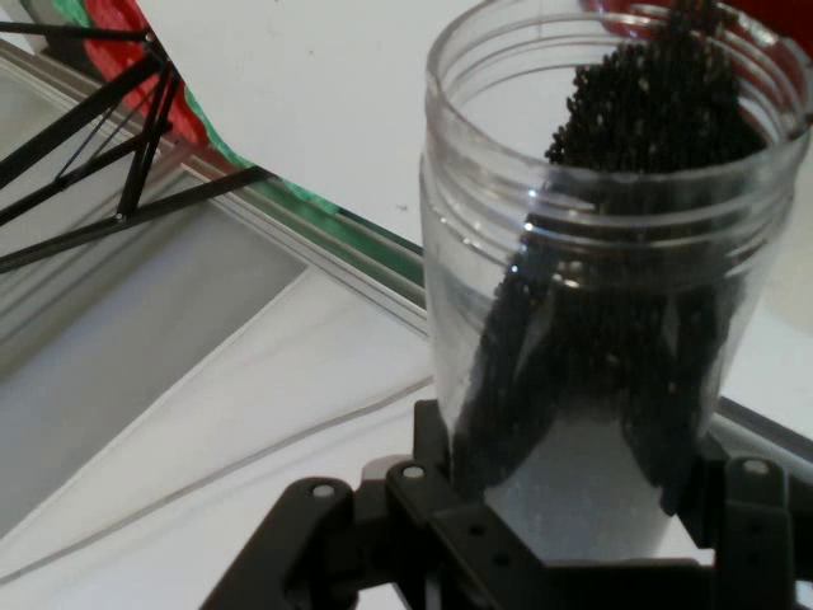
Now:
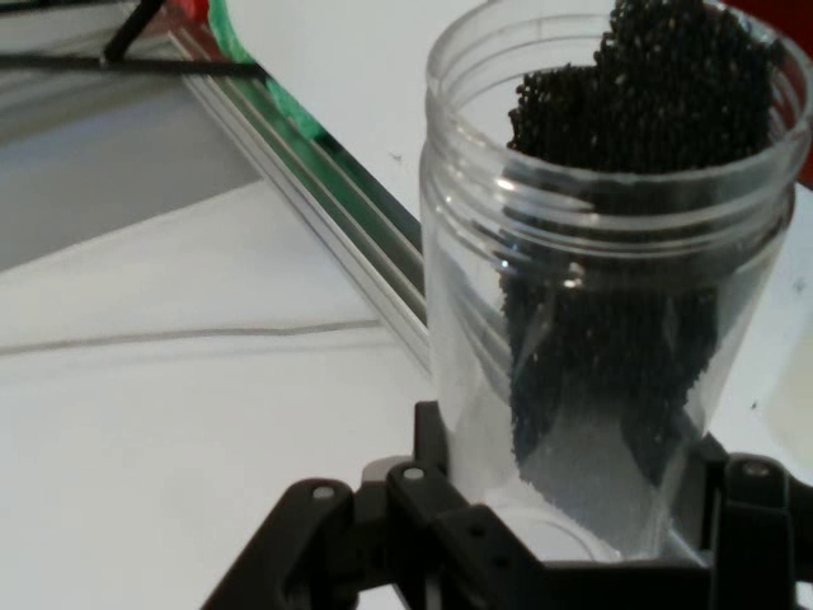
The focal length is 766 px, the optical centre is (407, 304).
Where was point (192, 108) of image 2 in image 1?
[226, 225]
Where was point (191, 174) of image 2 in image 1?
[243, 287]
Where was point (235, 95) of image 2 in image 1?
[257, 199]
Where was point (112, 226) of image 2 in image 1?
[189, 363]
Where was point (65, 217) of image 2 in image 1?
[146, 370]
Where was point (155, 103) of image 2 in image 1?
[193, 233]
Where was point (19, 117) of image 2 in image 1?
[80, 292]
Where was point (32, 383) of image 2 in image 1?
[162, 538]
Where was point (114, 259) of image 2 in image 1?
[200, 393]
